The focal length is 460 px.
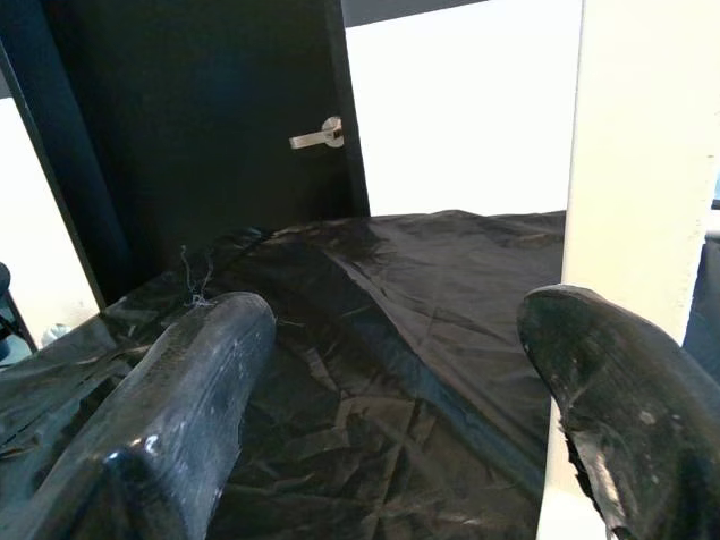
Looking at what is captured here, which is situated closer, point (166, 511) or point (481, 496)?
point (166, 511)

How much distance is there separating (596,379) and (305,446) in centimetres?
27.3

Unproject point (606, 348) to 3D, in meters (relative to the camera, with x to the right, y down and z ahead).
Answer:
(0.039, 0.012, 0.072)

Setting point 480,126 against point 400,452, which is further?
point 480,126

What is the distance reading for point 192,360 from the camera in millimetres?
68

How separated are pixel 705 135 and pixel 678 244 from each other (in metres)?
0.03

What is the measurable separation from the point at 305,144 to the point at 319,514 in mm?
759

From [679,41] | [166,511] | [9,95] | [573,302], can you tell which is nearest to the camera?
[166,511]

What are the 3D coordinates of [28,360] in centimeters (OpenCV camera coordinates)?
(-36.2, 9.8, 50.0)

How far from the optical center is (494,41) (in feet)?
2.31

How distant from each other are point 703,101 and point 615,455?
100 mm

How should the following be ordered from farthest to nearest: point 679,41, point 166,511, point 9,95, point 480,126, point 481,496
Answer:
point 9,95, point 480,126, point 481,496, point 679,41, point 166,511

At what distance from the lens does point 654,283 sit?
136 millimetres

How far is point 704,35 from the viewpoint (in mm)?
113

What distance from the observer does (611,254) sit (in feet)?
0.46

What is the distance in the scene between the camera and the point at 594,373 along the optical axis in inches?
2.89

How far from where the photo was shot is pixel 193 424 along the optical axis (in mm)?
63

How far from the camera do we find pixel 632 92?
12.4 centimetres

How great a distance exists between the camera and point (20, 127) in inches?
41.40

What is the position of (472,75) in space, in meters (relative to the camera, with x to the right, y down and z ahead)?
(0.182, -0.314, 0.733)

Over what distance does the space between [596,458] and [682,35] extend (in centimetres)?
10.8

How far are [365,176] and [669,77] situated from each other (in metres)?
0.74

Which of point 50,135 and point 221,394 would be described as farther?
point 50,135
